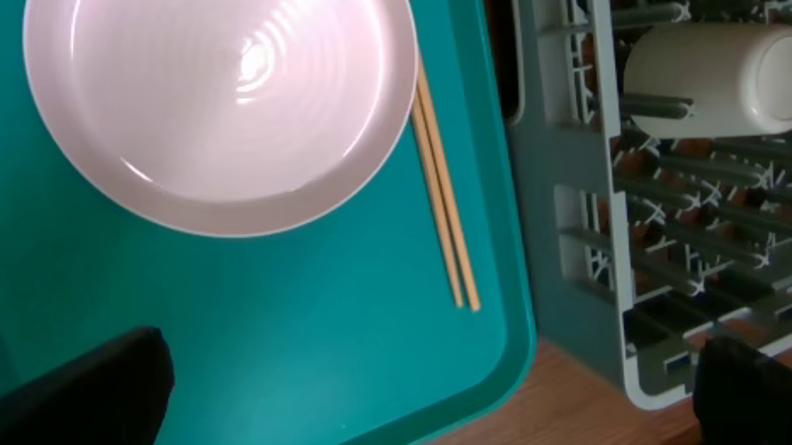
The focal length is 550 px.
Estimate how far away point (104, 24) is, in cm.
26.6
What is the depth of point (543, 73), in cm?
30.8
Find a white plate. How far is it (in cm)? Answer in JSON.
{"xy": [220, 33], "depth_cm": 28.7}
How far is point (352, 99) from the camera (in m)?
0.316
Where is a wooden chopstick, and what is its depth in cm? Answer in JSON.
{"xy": [427, 131], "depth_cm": 33.6}
